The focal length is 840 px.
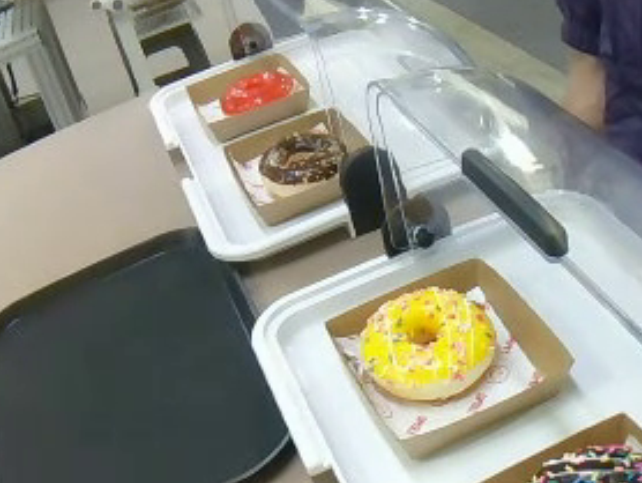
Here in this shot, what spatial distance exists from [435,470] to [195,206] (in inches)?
18.25

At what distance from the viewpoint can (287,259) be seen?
788 mm

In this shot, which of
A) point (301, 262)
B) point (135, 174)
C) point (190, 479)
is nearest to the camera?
point (190, 479)

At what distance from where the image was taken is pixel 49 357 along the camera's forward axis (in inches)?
31.52

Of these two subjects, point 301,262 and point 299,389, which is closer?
point 299,389

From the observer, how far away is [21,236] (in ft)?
3.406

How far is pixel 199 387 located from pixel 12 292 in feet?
1.184

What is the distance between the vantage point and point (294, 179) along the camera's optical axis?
872 mm

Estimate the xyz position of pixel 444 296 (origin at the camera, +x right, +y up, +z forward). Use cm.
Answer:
(8.6, -3.8, 58.2)

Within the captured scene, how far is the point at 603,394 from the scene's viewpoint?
0.513m

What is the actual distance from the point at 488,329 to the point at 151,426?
28.5 cm

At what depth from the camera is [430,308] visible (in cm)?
58.0

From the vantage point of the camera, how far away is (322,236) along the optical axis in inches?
31.27

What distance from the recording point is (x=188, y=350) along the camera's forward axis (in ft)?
2.371

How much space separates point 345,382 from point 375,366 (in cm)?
4.0

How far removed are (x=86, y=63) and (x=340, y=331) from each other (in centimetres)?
170.8

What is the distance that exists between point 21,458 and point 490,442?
41.3 centimetres

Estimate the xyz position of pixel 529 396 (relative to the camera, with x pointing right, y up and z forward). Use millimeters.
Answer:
(131, -97, 513)

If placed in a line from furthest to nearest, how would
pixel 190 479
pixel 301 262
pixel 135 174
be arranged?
pixel 135 174 > pixel 301 262 > pixel 190 479

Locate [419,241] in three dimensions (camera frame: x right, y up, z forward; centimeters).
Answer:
(8.0, 0.1, 69.4)

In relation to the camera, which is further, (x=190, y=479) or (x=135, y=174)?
(x=135, y=174)

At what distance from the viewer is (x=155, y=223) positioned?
0.937m

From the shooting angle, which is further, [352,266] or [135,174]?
[135,174]
